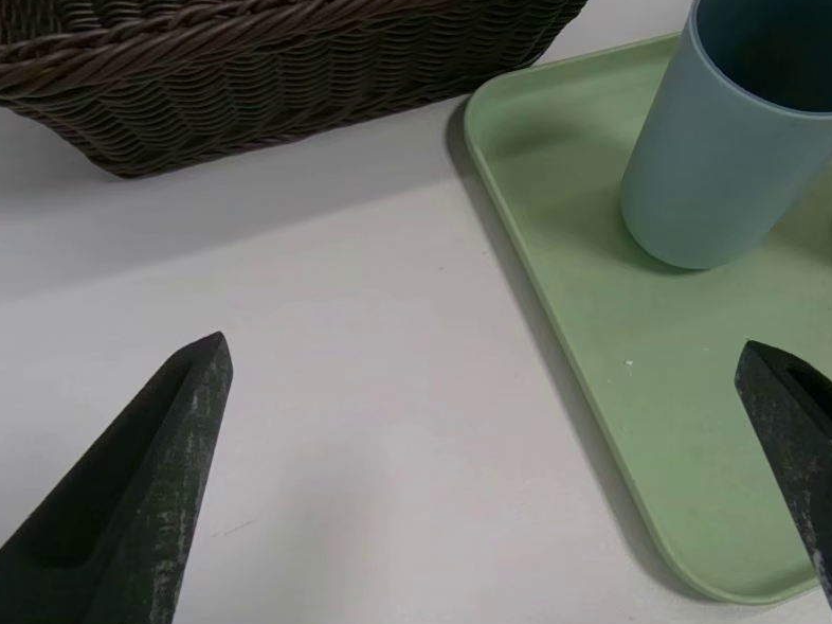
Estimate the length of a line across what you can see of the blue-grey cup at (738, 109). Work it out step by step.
Actual size: about 6.6 cm
Opposite edges: (674, 53), (813, 175)
Apparent size = sqrt((813 - 674)^2 + (175 - 53)^2) = 185 px
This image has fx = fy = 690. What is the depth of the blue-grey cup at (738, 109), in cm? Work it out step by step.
Distance from the camera = focal length * actual size / apparent size = 690 * 6.6 / 185 = 24.6 cm
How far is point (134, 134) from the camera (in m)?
0.288
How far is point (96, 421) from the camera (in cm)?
27.6
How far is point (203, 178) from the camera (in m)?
0.326
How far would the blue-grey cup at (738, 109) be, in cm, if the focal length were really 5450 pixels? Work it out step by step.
Distance from the camera = focal length * actual size / apparent size = 5450 * 6.6 / 185 = 194.4 cm
